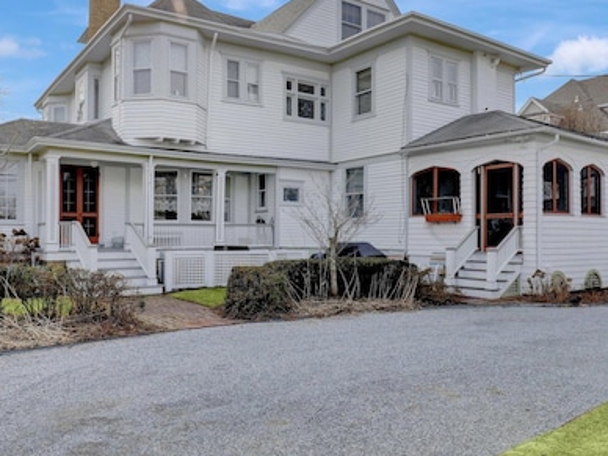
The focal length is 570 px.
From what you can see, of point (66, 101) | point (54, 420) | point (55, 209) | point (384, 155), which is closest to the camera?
point (54, 420)

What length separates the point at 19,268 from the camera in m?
8.52

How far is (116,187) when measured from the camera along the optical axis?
16.0m

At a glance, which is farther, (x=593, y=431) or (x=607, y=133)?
(x=607, y=133)

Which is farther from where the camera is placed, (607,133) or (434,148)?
(607,133)

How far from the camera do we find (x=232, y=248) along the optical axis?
16.1 metres

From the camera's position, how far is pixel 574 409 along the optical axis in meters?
5.40

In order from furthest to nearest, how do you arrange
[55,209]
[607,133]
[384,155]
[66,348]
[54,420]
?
1. [607,133]
2. [384,155]
3. [55,209]
4. [66,348]
5. [54,420]

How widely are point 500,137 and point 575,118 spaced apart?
20.0 m

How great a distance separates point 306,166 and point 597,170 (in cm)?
783

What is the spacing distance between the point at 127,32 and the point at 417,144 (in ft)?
27.7

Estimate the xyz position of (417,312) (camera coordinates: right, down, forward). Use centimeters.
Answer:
(216, 163, 1119)

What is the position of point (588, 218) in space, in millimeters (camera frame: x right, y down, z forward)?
(7127, -239, 15126)

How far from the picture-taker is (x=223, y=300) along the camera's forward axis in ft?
39.5

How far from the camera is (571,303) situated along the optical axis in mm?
12988

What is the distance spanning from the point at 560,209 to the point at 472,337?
285 inches

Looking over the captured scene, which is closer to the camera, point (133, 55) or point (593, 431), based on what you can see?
point (593, 431)

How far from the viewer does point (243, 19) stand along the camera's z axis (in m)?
21.6

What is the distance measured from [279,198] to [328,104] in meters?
3.75

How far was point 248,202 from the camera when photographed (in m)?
17.9

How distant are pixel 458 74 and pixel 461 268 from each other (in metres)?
6.33

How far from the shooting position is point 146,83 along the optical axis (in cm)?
1511

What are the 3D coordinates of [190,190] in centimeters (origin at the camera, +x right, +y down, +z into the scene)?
(-340, -112, 1664)
